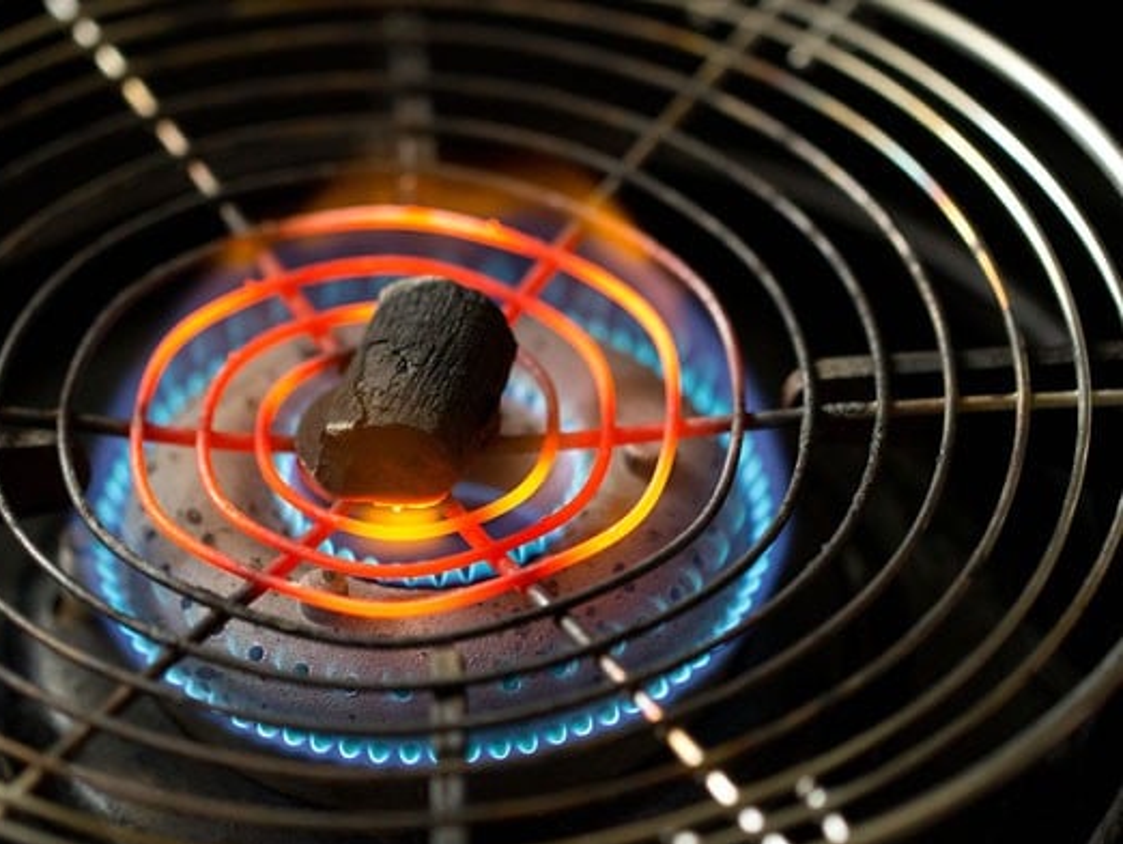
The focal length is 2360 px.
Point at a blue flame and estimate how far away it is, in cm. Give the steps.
Location: (485, 743)
Opposite edges: (91, 575), (769, 524)
Size in the image = √((769 − 91)² + (575 − 524)²) = 680 px
Actual size ≈ 11.0 cm
Depth = focal length × actual size / size in the image = 2360 × 11.0 / 680 = 38.2 cm
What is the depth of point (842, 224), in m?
0.443
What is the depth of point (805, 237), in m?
0.449
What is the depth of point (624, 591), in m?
0.367
